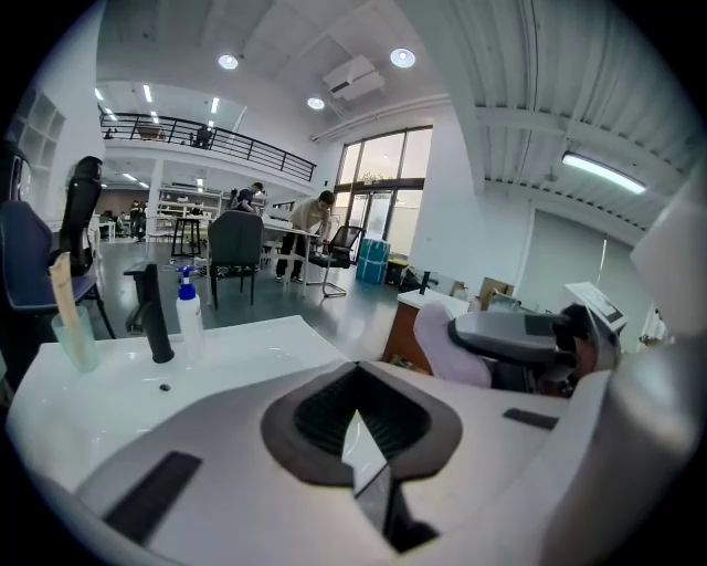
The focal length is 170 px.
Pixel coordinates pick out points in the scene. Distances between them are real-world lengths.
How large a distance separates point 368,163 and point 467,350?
19.240 ft

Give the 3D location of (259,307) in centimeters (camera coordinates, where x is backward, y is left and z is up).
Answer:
(-138.5, 85.7, -24.0)

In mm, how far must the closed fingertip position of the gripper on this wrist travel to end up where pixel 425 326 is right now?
61

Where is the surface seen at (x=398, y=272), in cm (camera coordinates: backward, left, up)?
(-342.4, -93.6, 19.0)

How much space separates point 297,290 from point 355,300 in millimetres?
752

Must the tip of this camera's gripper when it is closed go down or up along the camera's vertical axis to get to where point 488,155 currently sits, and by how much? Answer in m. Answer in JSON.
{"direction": "up", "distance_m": 1.981}

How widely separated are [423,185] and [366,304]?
10.922ft

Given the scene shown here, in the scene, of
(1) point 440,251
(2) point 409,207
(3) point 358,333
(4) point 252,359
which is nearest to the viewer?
(4) point 252,359

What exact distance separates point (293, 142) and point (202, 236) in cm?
428.9

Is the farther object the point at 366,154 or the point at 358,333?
the point at 366,154

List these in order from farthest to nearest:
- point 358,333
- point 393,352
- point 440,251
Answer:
point 440,251 > point 358,333 > point 393,352

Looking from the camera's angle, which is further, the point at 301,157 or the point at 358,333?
the point at 301,157

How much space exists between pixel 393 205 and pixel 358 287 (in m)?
2.733

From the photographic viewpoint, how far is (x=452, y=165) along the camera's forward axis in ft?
9.257

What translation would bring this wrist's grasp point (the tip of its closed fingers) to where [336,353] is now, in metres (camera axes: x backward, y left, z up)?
(-0.251, 0.047, -0.110)

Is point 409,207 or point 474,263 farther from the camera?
point 409,207

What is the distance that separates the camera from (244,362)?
266 millimetres

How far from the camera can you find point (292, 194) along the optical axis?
18.227ft

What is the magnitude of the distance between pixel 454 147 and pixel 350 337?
4.290 metres

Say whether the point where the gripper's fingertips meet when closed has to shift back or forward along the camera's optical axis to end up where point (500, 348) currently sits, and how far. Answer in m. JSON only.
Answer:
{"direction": "back", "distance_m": 0.025}

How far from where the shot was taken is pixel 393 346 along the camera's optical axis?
0.997 meters

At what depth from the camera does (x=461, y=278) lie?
9.611 ft

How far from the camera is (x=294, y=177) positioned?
5.068m

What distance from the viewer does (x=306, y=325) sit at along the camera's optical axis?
445 mm

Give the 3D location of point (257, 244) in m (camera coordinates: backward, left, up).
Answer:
(-1.178, 0.744, 0.286)

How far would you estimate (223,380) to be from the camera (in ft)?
0.694

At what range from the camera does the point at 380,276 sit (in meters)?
3.317
